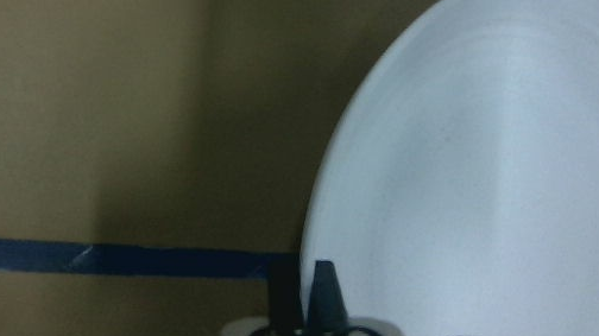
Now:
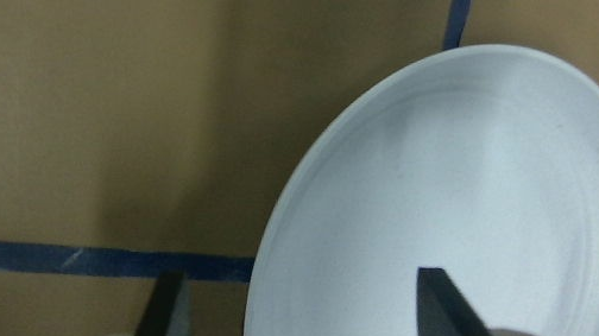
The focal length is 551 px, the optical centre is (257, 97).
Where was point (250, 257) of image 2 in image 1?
[276, 251]
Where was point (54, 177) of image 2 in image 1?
[59, 168]
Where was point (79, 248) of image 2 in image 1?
[88, 245]
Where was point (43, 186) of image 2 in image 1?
[48, 179]
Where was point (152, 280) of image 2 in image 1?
[170, 279]
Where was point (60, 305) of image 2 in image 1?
[67, 308]
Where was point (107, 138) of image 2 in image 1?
[117, 125]
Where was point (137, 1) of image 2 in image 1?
out of view
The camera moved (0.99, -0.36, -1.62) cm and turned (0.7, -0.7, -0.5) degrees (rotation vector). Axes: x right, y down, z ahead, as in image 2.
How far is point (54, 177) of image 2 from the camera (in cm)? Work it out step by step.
Same point in image 1: (59, 168)
Lens distortion: small
With the camera's turn undone = (59, 168) rotated by (-0.7, 0.7, 0.5) degrees = (66, 173)
Disparity in x = 66 - 54 = 12 px
Pixels from centre = 66 - 257 = -191 px
Depth = (focal length · move right - pixels from centre · move ahead) / disparity = (551 · 0.99 - (-191) · (-1.62)) / 12 = (545.49 - 309.42) / 12 = 236.07 / 12 = 19.7 cm
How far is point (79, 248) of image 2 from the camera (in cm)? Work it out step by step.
Same point in image 1: (88, 245)
Lens distortion: small
With the camera's turn undone = (88, 245) rotated by (-0.7, 0.7, 0.5) degrees = (93, 250)
Disparity in x = 93 - 79 = 14 px
Pixels from centre = 93 - 257 = -164 px
Depth = (focal length · move right - pixels from centre · move ahead) / disparity = (551 · 0.99 - (-164) · (-1.62)) / 14 = (545.49 - 265.68) / 14 = 279.81 / 14 = 20.0 cm
